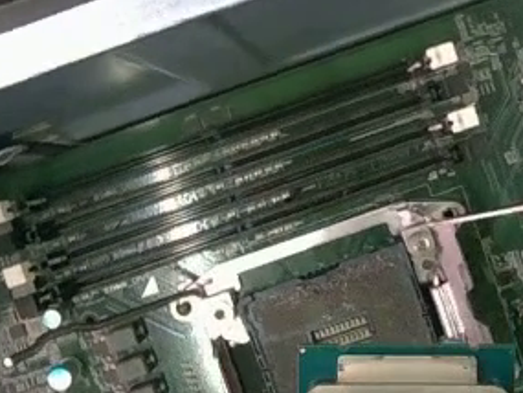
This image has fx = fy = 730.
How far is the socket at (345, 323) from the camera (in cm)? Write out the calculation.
Physical span ≈ 6.0 cm
Endpoints: (256, 357), (422, 294)
Span in pixels = √((422 − 256)² + (357 − 294)²) = 178 px
Depth = focal length × physical span ÷ span in pixels = 730 × 6.0 ÷ 178 = 24.6 cm
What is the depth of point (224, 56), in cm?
18.6
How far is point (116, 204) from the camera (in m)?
0.243
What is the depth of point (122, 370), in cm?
24.0
